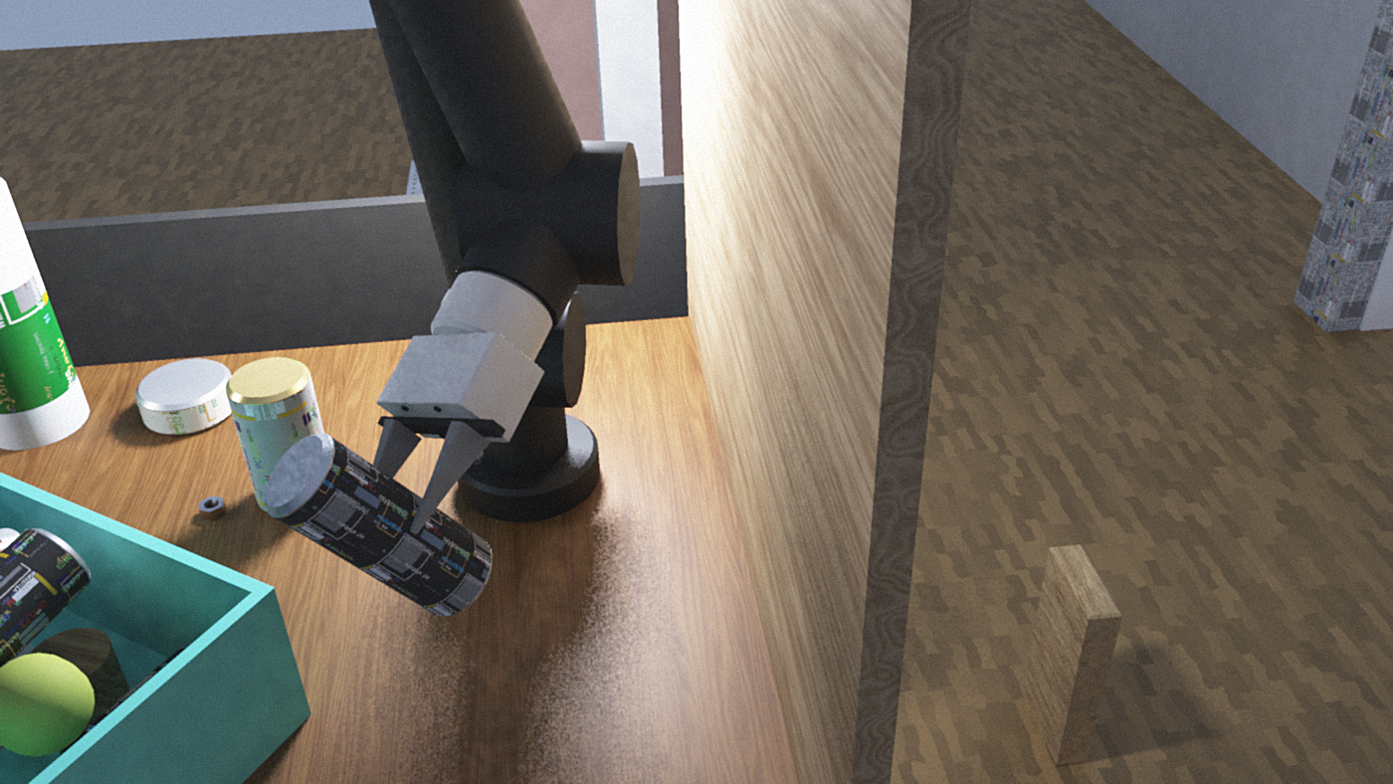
Q1. What distance is the nut near (212,508) from the camera at?
A1. About 1027 mm

Q2. Depth difference? the surface at (534,3) vs. the surface at (614,289).
A2. About 1425 mm

Q3. How far off is the surface at (451,255) from whoever took this picture?
A3. About 875 mm

Q4. Where along the depth axis is the can near (376,525), counting from the camera?
A4. About 677 mm

